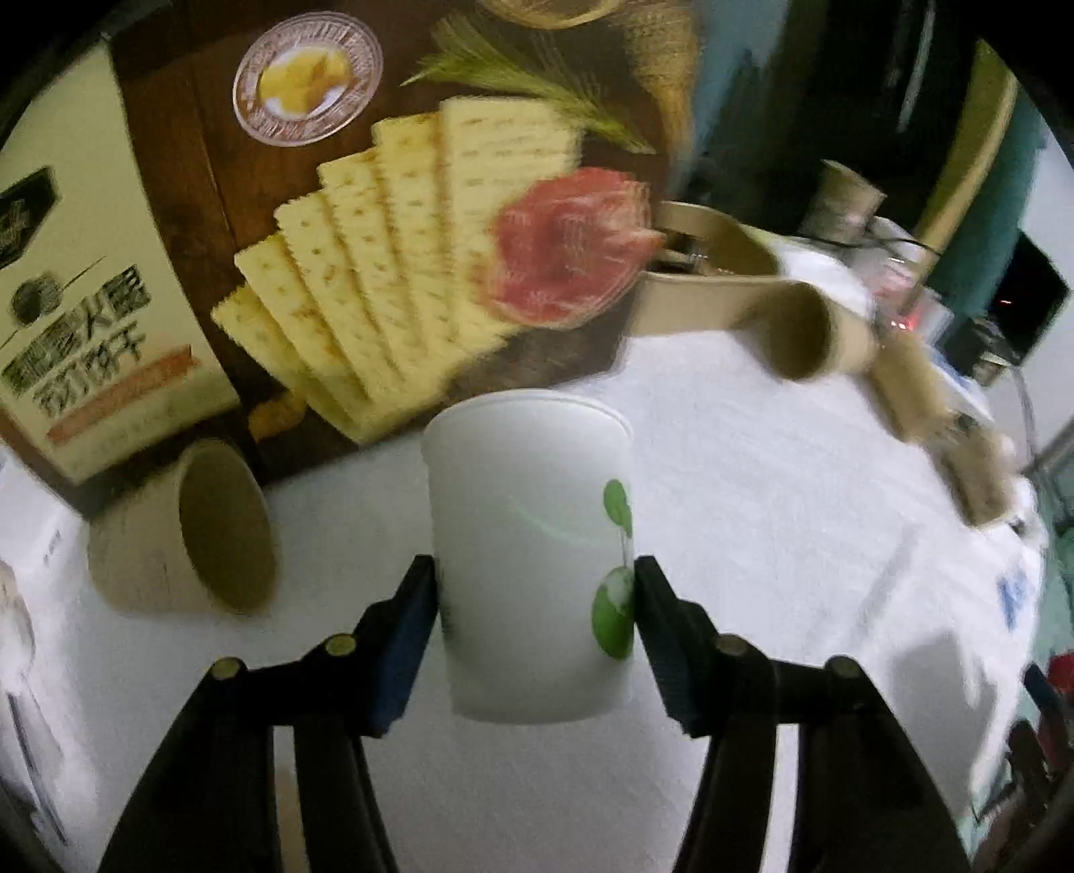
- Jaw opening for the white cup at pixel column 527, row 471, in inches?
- 2.0 inches
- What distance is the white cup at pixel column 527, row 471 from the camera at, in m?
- 0.098 metres
